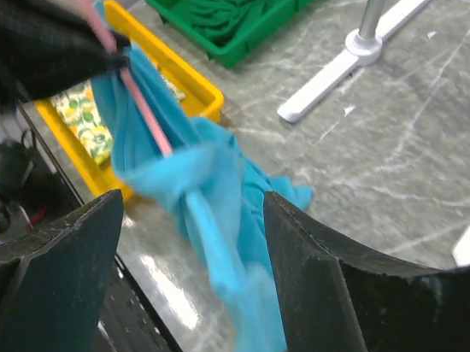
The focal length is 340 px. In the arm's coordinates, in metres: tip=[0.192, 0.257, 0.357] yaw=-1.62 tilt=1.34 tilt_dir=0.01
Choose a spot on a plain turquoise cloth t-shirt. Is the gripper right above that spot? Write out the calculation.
Plain turquoise cloth t-shirt: pixel (207, 184)
Going straight down, the gripper lands at: (227, 239)
Error right in the picture: about -0.015 m
Error up in the picture: about 0.042 m
Picture right, in the arm's axes = (cos(yaw), sin(yaw)) = (cos(-1.62), sin(-1.62)) = (-0.049, -0.999)
Picture up, in the arm's axes = (-sin(yaw), cos(yaw)) = (0.999, -0.049)
Move = error right * picture right + error up * picture up = -0.015 * (-0.049, -0.999) + 0.042 * (0.999, -0.049) = (0.043, 0.013) m
Goal = tip + move = (0.192, 0.257) + (0.043, 0.013) = (0.235, 0.270) m
Length of the move = sqrt(0.043^2 + 0.013^2) = 0.045 m
Lined up (within 0.02 m)? 0.045 >= 0.02, so no
